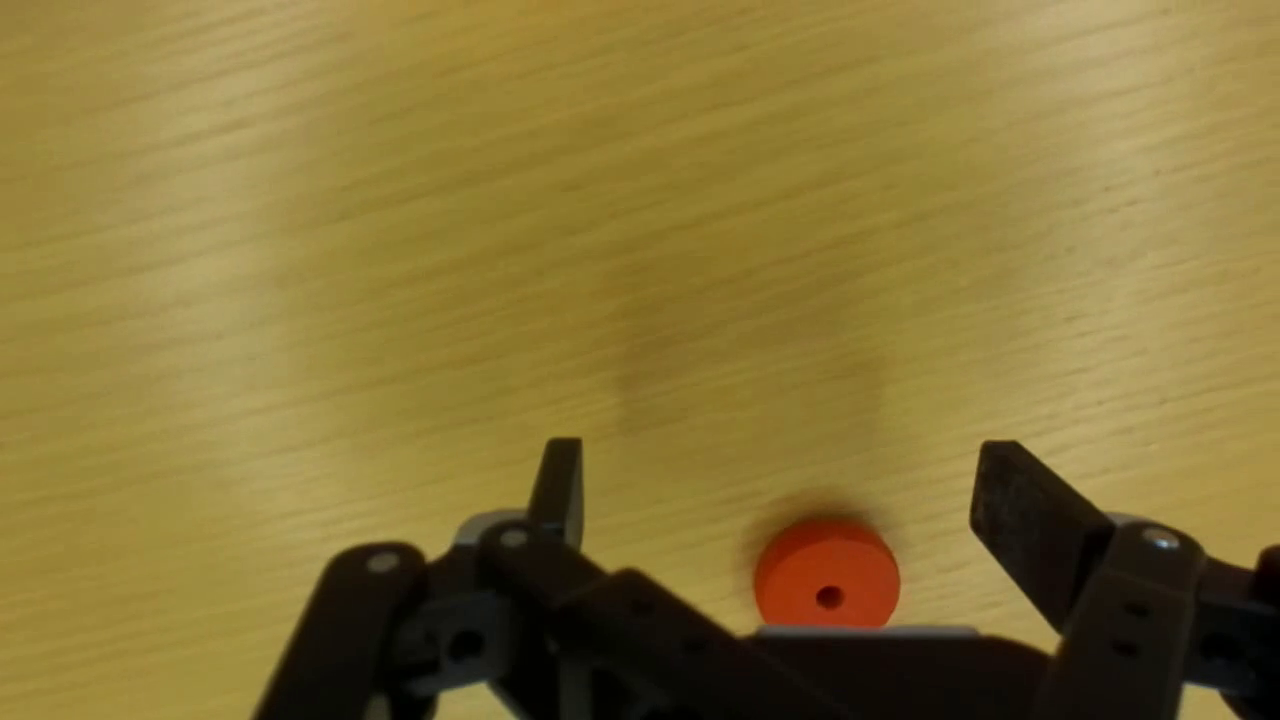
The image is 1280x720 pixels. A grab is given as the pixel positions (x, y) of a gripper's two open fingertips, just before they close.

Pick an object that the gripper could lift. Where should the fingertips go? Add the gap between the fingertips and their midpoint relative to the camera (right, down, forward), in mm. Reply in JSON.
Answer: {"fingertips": [[814, 630], [828, 485]], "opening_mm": 45, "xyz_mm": [47, 52, 194]}

